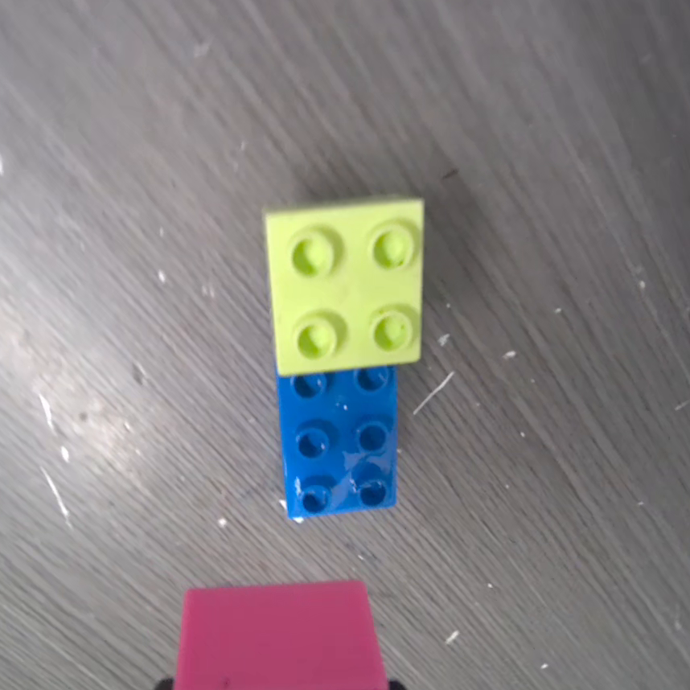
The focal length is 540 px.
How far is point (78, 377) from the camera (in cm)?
15.5
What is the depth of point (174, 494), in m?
0.171
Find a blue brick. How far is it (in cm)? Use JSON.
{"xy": [341, 406], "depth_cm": 14.1}
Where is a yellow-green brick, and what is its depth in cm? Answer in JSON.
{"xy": [347, 252], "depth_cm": 10.7}
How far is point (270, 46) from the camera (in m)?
0.129
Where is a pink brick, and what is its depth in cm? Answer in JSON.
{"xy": [282, 674], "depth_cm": 8.4}
